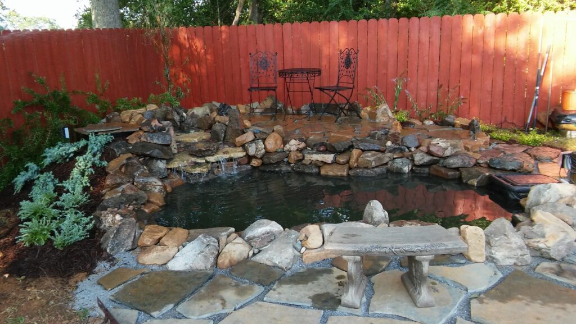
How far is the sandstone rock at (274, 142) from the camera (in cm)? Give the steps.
Edges: (273, 131), (273, 152)
True size: about 26.5 cm
Size in the image = 152 - 131 = 21 px
Focal length: about 440 px
Depth = focal length * true size / size in the image = 440 * 26.5 / 21 = 555.2 cm
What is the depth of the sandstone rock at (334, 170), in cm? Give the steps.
Edges: (319, 169), (348, 169)
True size: about 35.3 cm
Size in the image = 348 - 319 = 29 px
Depth = focal length * true size / size in the image = 440 * 35.3 / 29 = 535.6 cm
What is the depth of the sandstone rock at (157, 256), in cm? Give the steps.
Edges: (137, 255), (175, 255)
True size: about 25.7 cm
Size in the image = 175 - 137 = 38 px
Depth = focal length * true size / size in the image = 440 * 25.7 / 38 = 297.6 cm
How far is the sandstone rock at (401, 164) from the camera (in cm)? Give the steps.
Edges: (387, 165), (412, 165)
True size: about 30.4 cm
Size in the image = 412 - 387 = 25 px
Depth = focal length * true size / size in the image = 440 * 30.4 / 25 = 535.0 cm
